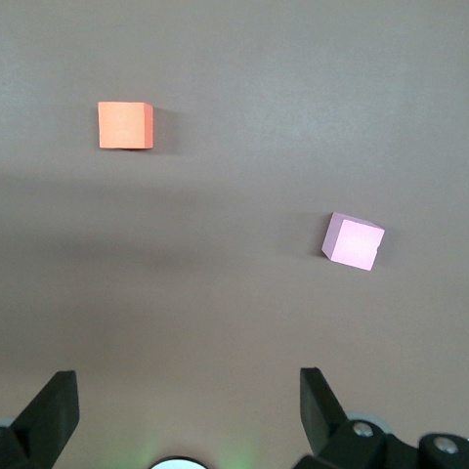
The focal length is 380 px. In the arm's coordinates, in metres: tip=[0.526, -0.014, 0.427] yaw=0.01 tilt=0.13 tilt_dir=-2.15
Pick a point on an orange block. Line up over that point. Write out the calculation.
Orange block: pixel (125, 122)
Where the gripper would land: (224, 213)
Error right in the picture ~ -0.129 m
Error up in the picture ~ 0.133 m
Picture right, in the arm's axes = (cos(yaw), sin(yaw)) = (cos(0.01), sin(0.01)) = (1.000, 0.010)
Picture up, in the arm's axes = (-sin(yaw), cos(yaw)) = (-0.010, 1.000)
Move = error right * picture right + error up * picture up = -0.129 * (1.000, 0.010) + 0.133 * (-0.010, 1.000) = (-0.130, 0.132) m
New position = tip + move = (0.526, -0.014) + (-0.130, 0.132) = (0.396, 0.118) m
Length of the move = sqrt((-0.130)**2 + 0.132**2) = 0.185 m
Lined up to begin with (within 0.02 m)? 0.185 >= 0.02, so no
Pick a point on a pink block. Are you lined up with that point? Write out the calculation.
Pink block: pixel (353, 239)
Where the gripper would land: (224, 213)
Error right in the picture ~ 0.180 m
Error up in the picture ~ -0.028 m
Picture right, in the arm's axes = (cos(yaw), sin(yaw)) = (cos(0.01), sin(0.01)) = (1.000, 0.010)
Picture up, in the arm's axes = (-sin(yaw), cos(yaw)) = (-0.010, 1.000)
Move = error right * picture right + error up * picture up = 0.180 * (1.000, 0.010) + (-0.028) * (-0.010, 1.000) = (0.180, -0.026) m
New position = tip + move = (0.526, -0.014) + (0.180, -0.026) = (0.706, -0.040) m
Length of the move = sqrt(0.180**2 + (-0.026)**2) = 0.182 m
Lined up (within 0.02 m)? 0.182 >= 0.02, so no
